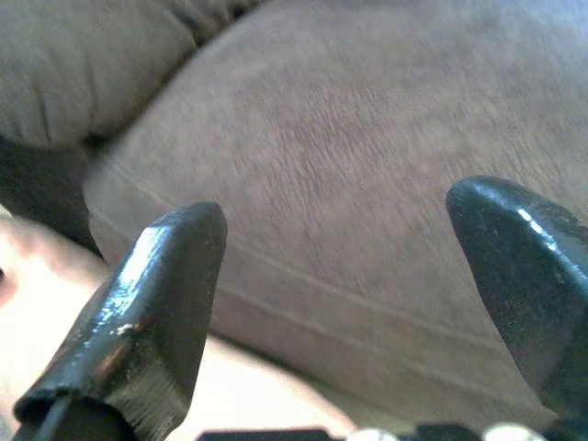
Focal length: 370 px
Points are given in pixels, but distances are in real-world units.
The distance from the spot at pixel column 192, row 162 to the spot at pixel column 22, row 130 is 94 millimetres.
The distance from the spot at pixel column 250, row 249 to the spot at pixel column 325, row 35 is 163 millimetres.
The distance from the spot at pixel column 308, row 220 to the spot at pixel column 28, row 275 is 260 millimetres.
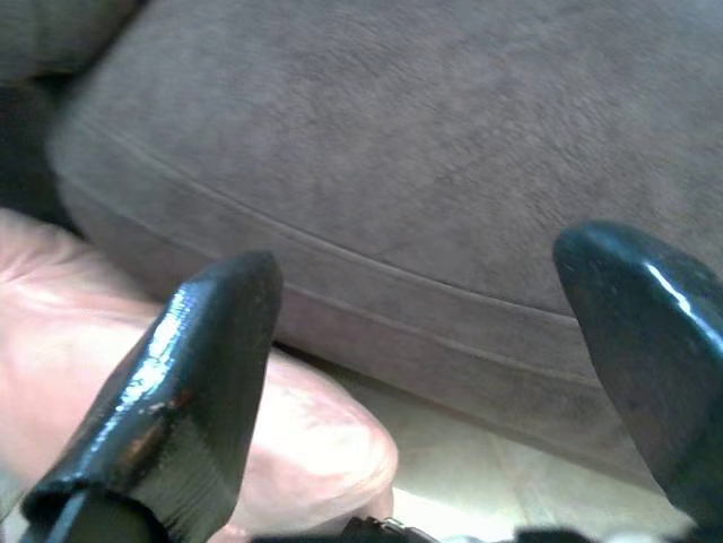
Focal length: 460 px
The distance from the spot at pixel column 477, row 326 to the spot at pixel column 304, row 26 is 170 millimetres.
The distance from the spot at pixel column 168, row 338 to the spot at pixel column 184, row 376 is 6 millimetres.
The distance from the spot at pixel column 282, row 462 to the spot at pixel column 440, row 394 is 102 millimetres.
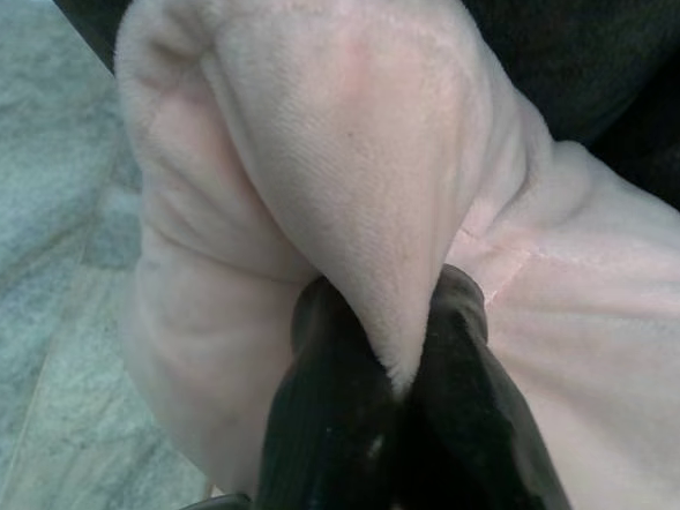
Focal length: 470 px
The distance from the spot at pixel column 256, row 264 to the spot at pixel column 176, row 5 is 50 millimetres.
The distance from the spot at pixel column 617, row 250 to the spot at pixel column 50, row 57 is 510 millimetres.
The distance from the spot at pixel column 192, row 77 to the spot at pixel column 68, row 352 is 364 millimetres.
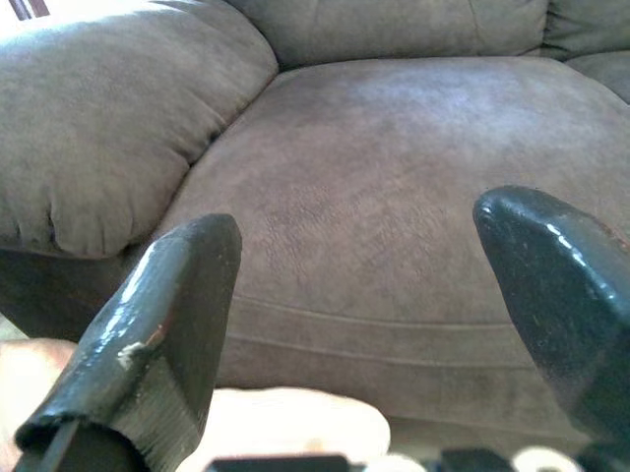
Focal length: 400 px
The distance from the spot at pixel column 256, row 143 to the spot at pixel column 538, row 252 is 385 millimetres.
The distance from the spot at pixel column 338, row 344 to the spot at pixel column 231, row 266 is 259 millimetres.
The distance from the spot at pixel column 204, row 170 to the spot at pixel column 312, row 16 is 384 millimetres.
